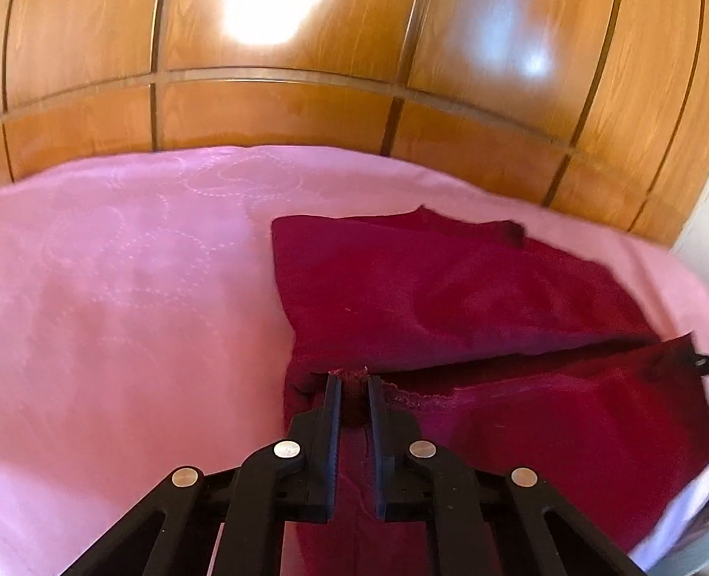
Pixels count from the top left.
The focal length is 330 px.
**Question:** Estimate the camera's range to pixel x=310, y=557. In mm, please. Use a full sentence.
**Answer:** In camera coordinates, pixel x=310, y=557 has a depth of 101 millimeters.

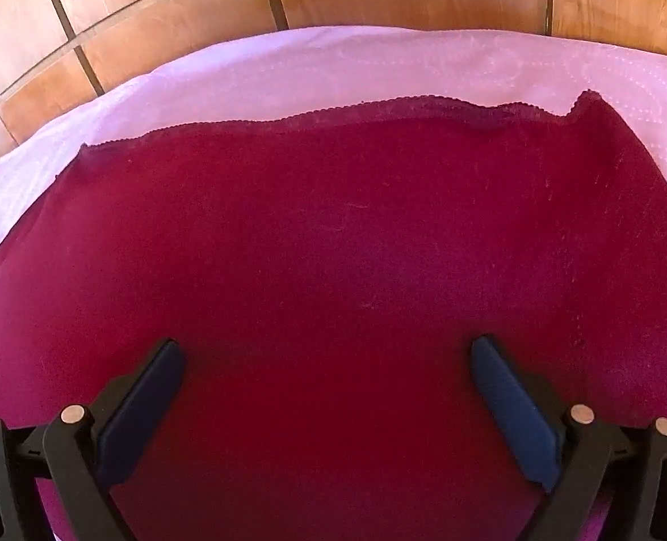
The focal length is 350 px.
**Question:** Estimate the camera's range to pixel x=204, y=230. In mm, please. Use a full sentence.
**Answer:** In camera coordinates, pixel x=204, y=230 has a depth of 163 millimeters.

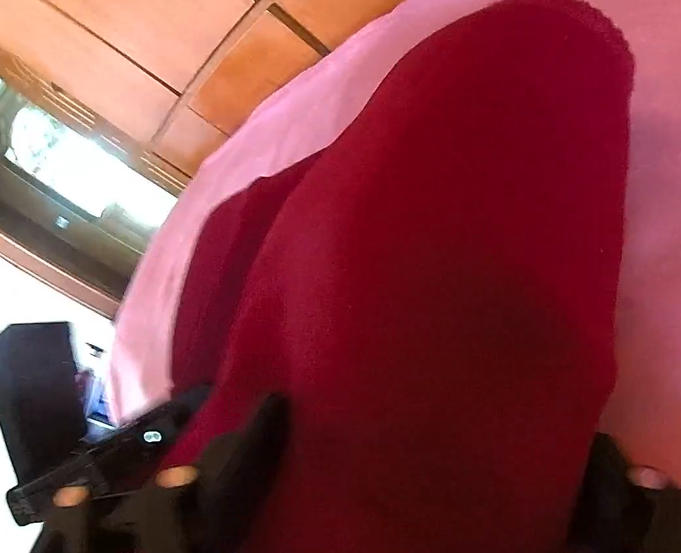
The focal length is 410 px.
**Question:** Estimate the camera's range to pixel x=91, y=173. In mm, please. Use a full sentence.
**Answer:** In camera coordinates, pixel x=91, y=173 has a depth of 2890 millimeters.

